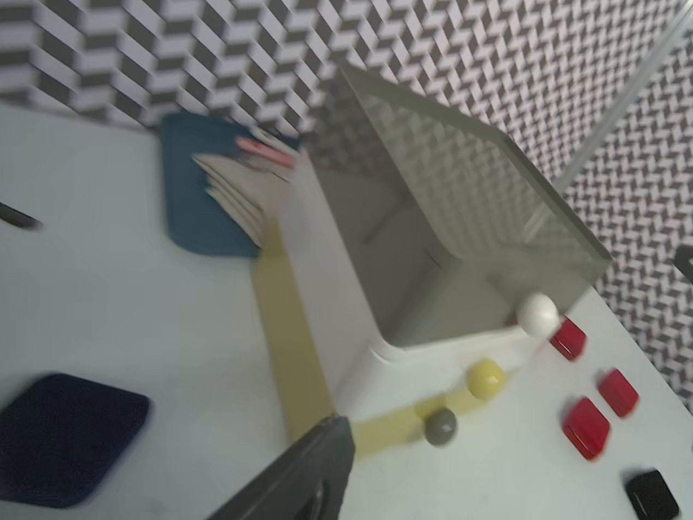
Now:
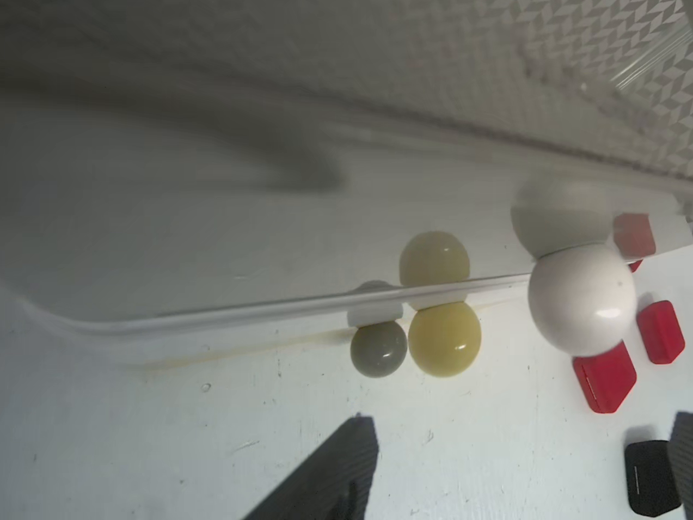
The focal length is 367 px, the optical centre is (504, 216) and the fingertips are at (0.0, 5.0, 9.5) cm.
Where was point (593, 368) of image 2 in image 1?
[576, 425]
